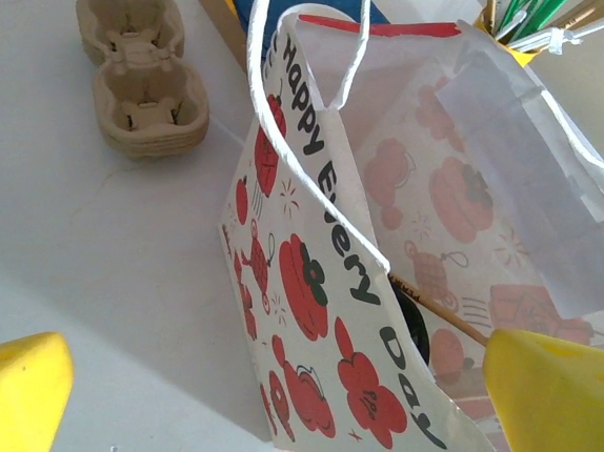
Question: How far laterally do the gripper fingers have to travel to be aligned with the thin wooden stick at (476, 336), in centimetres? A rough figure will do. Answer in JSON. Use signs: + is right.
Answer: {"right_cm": 13}

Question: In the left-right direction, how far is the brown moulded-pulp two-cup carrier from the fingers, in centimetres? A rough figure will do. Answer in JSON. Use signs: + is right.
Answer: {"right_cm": -13}

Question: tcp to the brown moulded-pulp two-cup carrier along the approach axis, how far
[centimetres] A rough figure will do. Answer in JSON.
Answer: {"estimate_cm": 37}

